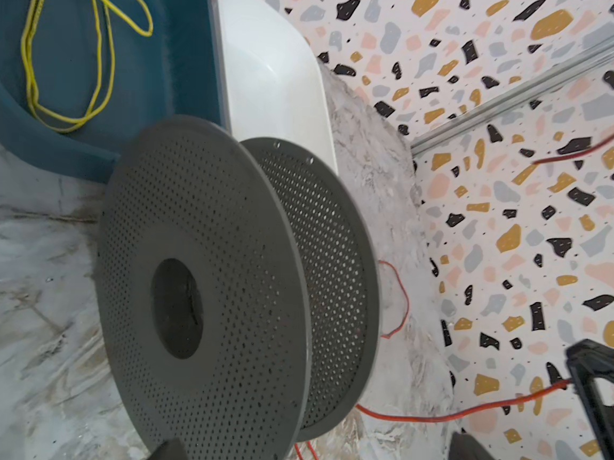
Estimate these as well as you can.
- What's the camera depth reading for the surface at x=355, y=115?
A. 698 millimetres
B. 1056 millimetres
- A
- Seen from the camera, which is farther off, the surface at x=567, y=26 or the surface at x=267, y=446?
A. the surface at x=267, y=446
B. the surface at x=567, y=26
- B
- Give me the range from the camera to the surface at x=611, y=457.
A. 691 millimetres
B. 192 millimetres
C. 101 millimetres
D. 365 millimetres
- B
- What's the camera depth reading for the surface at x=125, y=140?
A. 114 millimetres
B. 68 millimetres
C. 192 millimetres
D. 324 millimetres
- D
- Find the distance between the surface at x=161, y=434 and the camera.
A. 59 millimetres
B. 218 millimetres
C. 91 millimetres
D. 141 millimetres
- B
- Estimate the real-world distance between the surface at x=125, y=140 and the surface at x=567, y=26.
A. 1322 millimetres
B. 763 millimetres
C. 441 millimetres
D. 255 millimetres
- B
